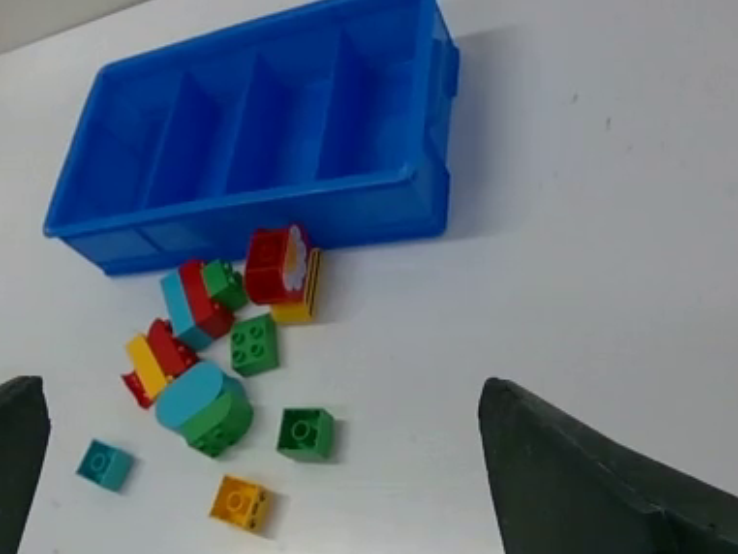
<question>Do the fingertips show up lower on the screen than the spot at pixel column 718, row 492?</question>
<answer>no</answer>
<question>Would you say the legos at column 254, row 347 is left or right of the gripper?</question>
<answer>left</answer>
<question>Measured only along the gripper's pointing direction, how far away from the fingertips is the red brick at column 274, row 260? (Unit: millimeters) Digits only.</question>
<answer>299</answer>
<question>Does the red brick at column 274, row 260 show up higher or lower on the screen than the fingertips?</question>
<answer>higher</answer>
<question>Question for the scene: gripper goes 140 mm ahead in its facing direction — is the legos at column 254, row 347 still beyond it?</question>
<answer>yes</answer>
